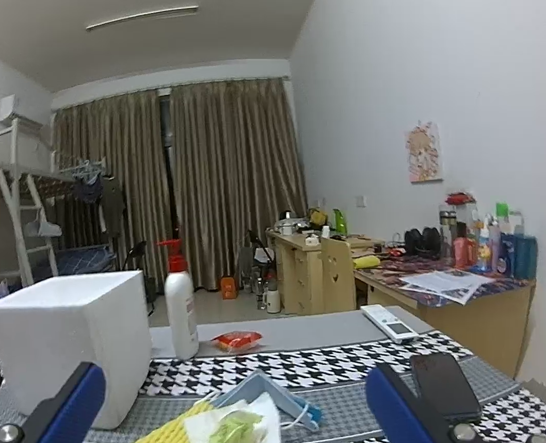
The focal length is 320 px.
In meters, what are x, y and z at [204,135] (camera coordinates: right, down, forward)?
(-0.823, -1.097, 3.810)

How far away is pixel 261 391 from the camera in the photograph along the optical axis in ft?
1.099

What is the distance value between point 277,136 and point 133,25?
221.2 centimetres

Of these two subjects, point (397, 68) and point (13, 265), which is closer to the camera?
point (397, 68)

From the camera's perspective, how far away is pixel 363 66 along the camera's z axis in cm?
200.4

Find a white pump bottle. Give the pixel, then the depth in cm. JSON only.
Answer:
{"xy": [181, 308], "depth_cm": 47.7}

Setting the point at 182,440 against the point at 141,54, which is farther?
the point at 141,54

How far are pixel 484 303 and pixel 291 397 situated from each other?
77.8cm

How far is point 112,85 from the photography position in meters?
3.623

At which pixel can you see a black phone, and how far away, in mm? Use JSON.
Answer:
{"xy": [444, 390], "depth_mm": 319}

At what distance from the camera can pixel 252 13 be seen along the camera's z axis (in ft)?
9.304

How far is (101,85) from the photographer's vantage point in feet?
11.811

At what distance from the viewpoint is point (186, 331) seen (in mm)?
479

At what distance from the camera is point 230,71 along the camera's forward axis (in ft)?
12.707

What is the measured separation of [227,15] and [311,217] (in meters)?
2.333

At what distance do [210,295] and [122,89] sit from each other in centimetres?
296.3

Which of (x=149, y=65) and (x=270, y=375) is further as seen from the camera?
(x=149, y=65)

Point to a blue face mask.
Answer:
(276,393)

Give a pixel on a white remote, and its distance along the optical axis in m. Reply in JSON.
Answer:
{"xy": [389, 323], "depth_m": 0.560}

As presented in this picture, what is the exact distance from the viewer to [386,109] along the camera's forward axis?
5.997 feet

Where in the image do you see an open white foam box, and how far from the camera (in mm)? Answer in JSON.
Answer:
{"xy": [69, 331], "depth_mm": 277}

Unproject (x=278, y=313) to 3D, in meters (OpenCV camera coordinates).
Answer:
(0.062, 0.834, 2.814)
